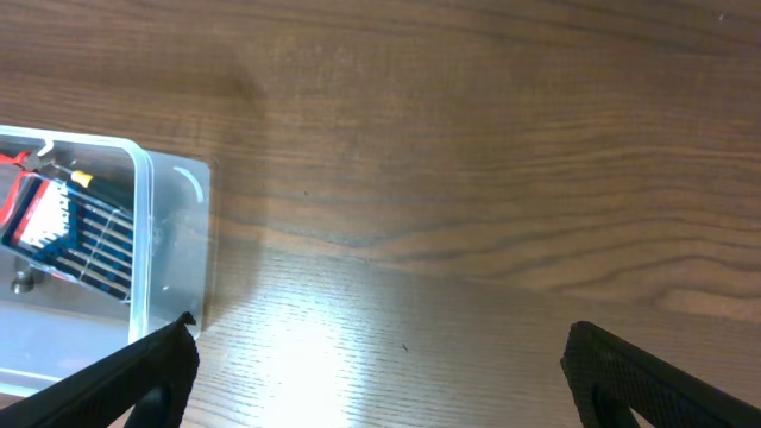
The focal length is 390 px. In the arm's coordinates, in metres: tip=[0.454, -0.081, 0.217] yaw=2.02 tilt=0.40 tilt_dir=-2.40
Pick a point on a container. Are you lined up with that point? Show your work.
Container: at (69, 321)
Spot straight below the gripper: (412, 243)
Gap right in the picture ~ -0.333 m
Gap up in the picture ~ -0.085 m
Picture right, in the arm's axes = (cos(yaw), sin(yaw)) = (cos(2.02), sin(2.02)) = (-0.434, 0.901)
Picture up, in the arm's axes = (-sin(yaw), cos(yaw)) = (-0.901, -0.434)
Move = gap right * picture right + gap up * picture up = -0.333 * (-0.434, 0.901) + (-0.085) * (-0.901, -0.434) = (0.221, -0.263) m
Target = tip + move = (0.454, -0.081) + (0.221, -0.263) = (0.675, -0.344) m
Length of the move = sqrt(0.221**2 + (-0.263)**2) = 0.344 m
Lined up (within 0.02 m)? 0.344 >= 0.02, so no
